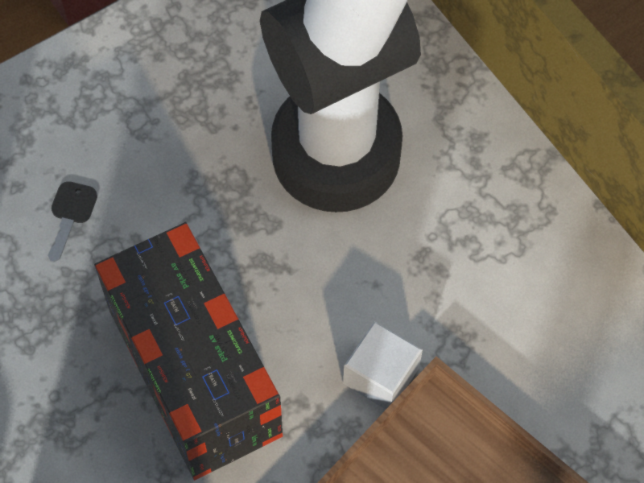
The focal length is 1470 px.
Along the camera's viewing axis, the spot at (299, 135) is 96 centimetres out.
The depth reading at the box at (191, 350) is 86 centimetres.
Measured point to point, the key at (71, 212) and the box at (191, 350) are 17 centimetres apart.
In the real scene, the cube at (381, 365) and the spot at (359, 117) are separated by 15 centimetres, point to point.
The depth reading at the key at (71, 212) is 97 centimetres.
